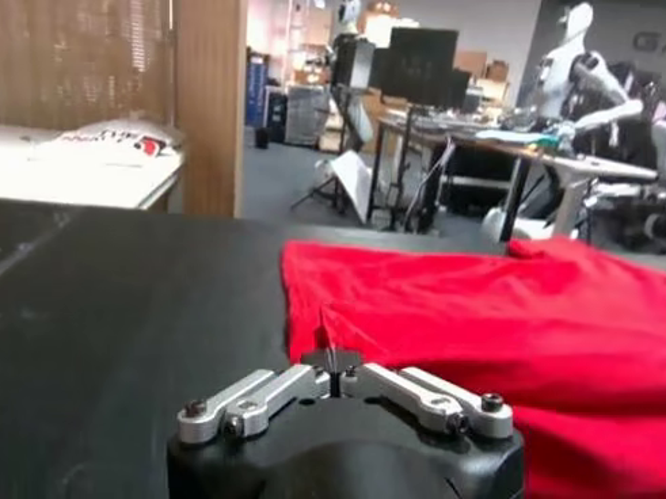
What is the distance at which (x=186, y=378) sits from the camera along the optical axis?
0.942 feet

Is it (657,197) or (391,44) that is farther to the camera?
(391,44)

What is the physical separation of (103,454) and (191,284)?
19.8 cm

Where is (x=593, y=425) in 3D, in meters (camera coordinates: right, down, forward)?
(0.153, 0.103, 0.267)

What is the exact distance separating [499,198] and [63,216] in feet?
13.148

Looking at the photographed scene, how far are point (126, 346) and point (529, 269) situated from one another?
43.3 centimetres

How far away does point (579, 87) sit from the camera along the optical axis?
2.731m

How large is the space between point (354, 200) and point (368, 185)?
317mm

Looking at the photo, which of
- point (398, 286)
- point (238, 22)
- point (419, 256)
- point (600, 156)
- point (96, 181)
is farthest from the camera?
point (600, 156)

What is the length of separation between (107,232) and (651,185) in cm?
183.8

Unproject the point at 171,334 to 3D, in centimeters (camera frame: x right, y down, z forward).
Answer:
(-12.2, 6.4, 33.0)

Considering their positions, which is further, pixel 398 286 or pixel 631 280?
pixel 631 280

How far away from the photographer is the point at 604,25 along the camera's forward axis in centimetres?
642.3

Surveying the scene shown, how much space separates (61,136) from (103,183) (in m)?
0.325

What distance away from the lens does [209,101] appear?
1045 mm

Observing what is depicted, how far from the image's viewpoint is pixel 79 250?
17.32 inches

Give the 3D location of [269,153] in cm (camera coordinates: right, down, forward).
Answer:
(-80.7, -119.8, 556.3)

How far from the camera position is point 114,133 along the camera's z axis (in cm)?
91.7

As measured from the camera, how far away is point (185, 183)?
113.4 centimetres

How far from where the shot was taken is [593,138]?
3.108 metres

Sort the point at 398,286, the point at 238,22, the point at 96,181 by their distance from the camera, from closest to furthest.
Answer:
the point at 398,286 → the point at 96,181 → the point at 238,22

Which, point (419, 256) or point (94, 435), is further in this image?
point (419, 256)

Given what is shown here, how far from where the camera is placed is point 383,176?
3.717 metres
